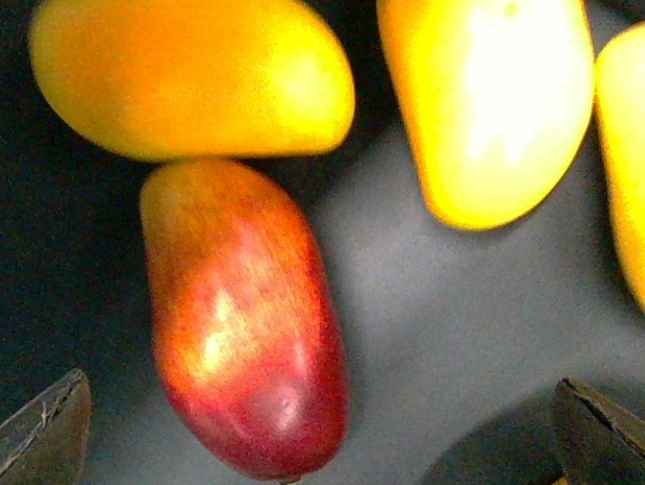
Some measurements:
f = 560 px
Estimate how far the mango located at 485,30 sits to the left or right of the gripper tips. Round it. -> Approximately 5 centimeters to the right.
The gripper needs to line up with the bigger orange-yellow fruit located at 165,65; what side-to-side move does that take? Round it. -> 4 centimeters to the left, more or less.
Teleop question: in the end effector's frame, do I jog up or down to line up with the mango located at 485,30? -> You'd move up.
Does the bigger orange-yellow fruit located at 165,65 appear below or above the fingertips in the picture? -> The bigger orange-yellow fruit located at 165,65 appears above the fingertips in the picture.
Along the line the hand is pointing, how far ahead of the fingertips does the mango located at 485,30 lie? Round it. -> 10 centimeters from the fingertips.
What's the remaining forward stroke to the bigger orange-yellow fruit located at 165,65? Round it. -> About 11 centimeters.
